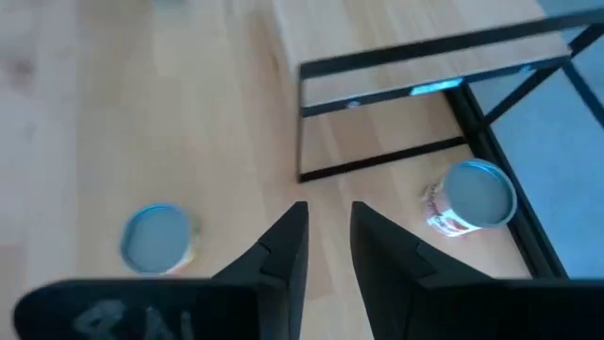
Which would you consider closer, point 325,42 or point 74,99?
point 325,42

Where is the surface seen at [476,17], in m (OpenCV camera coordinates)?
(0.129, -0.109, 0.217)

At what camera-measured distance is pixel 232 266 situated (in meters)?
0.06

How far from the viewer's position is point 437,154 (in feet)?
1.12

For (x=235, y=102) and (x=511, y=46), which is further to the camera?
(x=235, y=102)

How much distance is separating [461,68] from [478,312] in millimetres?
199

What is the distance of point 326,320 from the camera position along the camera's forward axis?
280mm

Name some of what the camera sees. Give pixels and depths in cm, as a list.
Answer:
- red can (477, 197): 27.0 cm

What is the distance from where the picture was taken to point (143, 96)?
35.9 cm

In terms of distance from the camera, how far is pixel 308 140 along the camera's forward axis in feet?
1.13

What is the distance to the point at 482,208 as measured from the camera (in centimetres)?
26.6

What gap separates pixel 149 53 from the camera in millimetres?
382

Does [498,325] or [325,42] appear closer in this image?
[498,325]

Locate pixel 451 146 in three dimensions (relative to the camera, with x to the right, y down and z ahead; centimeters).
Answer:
(17.4, -2.4, 34.4)

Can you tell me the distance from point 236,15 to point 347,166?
25.7cm

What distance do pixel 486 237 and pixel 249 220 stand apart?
0.801 feet

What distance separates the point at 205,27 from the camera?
1.304ft

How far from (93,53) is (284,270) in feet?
1.45
